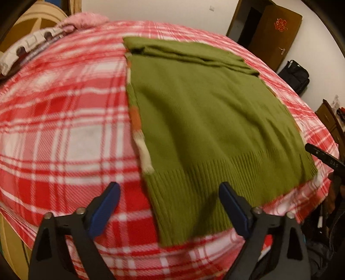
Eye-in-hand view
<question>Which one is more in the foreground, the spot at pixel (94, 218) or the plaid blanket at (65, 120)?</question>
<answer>spot at pixel (94, 218)</answer>
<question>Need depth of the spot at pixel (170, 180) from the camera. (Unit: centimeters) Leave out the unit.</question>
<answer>11.6</answer>
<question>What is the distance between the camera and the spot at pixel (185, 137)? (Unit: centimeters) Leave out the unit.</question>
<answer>13.3</answer>
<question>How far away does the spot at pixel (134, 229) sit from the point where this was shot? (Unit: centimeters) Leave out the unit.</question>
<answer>9.6</answer>
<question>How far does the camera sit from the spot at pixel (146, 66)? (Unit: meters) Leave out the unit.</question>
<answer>0.190</answer>
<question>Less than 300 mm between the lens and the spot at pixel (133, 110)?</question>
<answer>Yep.</answer>
